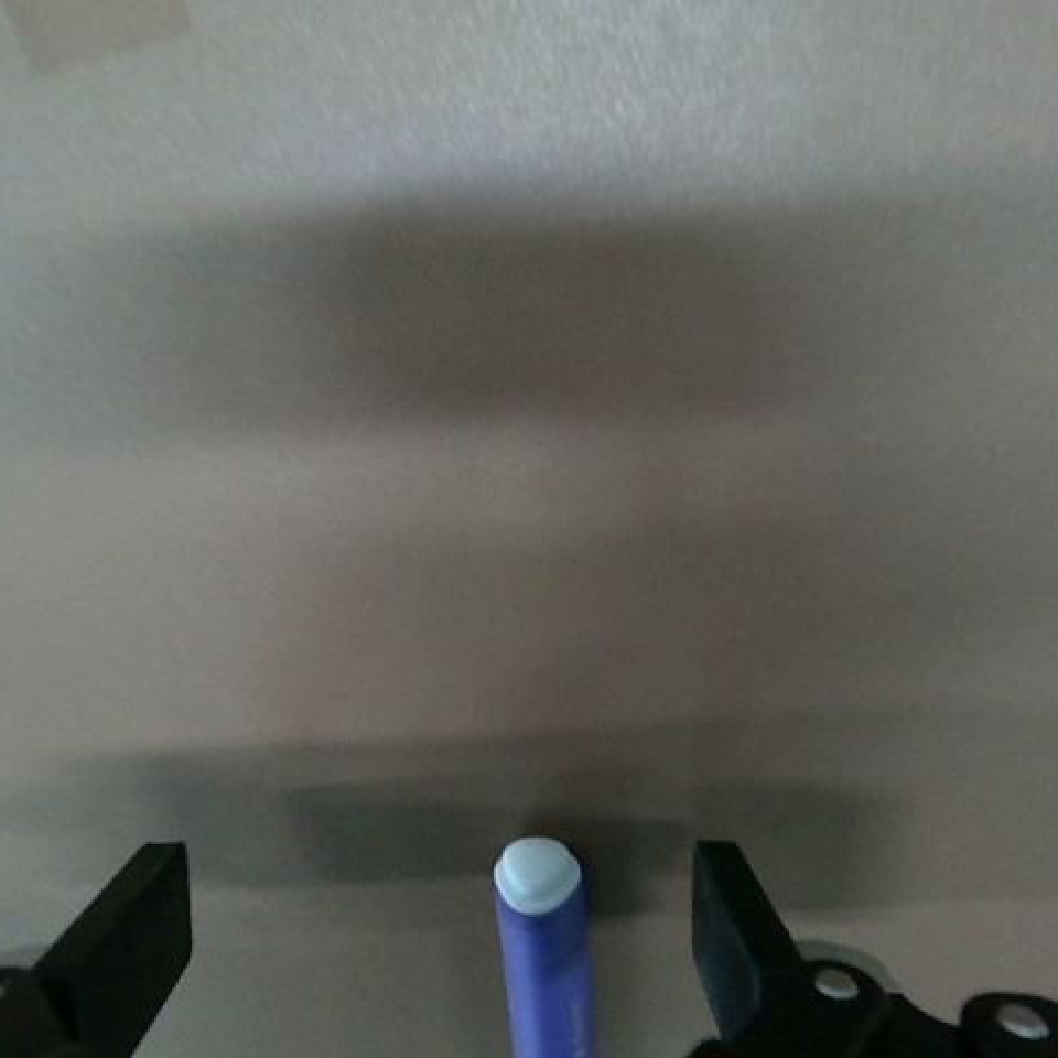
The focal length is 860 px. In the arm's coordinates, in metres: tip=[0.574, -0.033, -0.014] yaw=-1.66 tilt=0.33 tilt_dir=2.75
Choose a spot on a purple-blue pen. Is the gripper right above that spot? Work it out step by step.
Purple-blue pen: pixel (541, 904)
Spot straight below the gripper: (442, 861)
Gap right in the picture: about 0.020 m
Gap up in the picture: about 0.008 m (as if seen from straight overhead; perspective puts the point's pixel below the landing spot)
Picture right, in the arm's axes = (cos(yaw), sin(yaw)) = (cos(-1.66), sin(-1.66)) = (-0.089, -0.996)
Picture up, in the arm's axes = (-sin(yaw), cos(yaw)) = (0.996, -0.089)
Move = gap right * picture right + gap up * picture up = 0.020 * (-0.089, -0.996) + 0.008 * (0.996, -0.089) = (0.006, -0.021) m
Goal = tip + move = (0.574, -0.033) + (0.006, -0.021) = (0.580, -0.054) m
Distance to move = sqrt(0.006^2 + (-0.021)^2) = 0.022 m
Lined up (within 0.02 m)? 0.022 >= 0.02, so no
